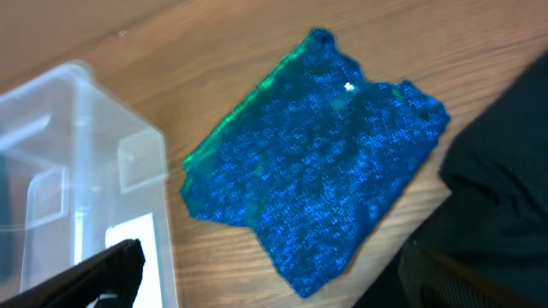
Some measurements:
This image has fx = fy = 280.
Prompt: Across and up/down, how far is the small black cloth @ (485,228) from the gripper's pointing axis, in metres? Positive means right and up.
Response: (0.181, -0.083)

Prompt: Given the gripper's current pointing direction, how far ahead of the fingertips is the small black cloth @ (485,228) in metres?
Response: 0.115

